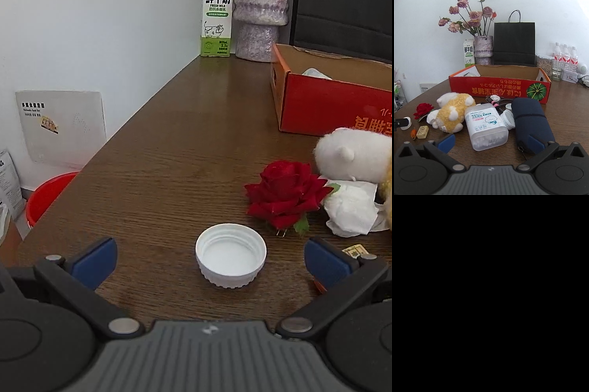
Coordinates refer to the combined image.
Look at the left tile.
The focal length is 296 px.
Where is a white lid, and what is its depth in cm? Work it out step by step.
Location: (231, 260)
Opposite edges: (195, 256), (266, 256)
Apparent span = 266 − 195 = 71 px
Actual span ≈ 4.2 cm
Distance from the camera = focal length × actual span / apparent span = 296 × 4.2 / 71 = 17.5 cm
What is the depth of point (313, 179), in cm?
20.5
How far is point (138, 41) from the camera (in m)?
0.816
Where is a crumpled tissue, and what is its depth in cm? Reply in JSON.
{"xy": [352, 206], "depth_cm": 19.1}
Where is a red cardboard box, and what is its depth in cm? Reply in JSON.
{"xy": [363, 112], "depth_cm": 30.8}
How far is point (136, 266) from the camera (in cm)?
17.5
